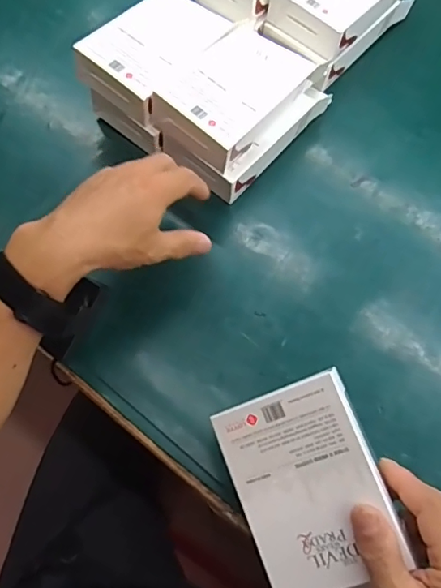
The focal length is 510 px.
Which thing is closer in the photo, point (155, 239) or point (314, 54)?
point (155, 239)

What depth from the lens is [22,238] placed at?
36.6 cm

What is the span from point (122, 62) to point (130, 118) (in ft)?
0.170

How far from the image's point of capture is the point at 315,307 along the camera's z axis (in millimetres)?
480

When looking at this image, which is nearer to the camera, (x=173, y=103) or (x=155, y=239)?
(x=155, y=239)

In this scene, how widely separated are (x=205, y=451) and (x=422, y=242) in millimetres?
297

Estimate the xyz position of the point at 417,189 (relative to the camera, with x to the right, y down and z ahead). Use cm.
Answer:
(20.9, -11.1, 53.9)

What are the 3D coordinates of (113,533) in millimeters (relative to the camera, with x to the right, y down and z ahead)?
(-120, 267, 564)

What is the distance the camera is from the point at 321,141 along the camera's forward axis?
1.837 ft

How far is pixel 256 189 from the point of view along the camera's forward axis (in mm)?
534

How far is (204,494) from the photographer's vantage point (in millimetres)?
415

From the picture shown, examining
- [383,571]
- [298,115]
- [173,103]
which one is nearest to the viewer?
[383,571]

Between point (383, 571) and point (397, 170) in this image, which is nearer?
point (383, 571)

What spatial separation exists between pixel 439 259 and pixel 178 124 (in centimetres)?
28.8

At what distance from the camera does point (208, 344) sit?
465 mm

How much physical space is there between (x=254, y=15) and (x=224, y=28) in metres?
0.058

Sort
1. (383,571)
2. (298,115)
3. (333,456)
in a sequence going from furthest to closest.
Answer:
(298,115) > (333,456) > (383,571)

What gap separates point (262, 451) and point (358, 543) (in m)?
0.083

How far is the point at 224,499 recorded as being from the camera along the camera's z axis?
41.0 cm

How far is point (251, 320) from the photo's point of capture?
0.475 m

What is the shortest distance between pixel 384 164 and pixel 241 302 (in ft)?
0.750

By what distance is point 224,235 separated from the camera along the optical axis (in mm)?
506

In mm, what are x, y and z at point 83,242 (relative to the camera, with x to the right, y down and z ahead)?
(-99, -37, 362)
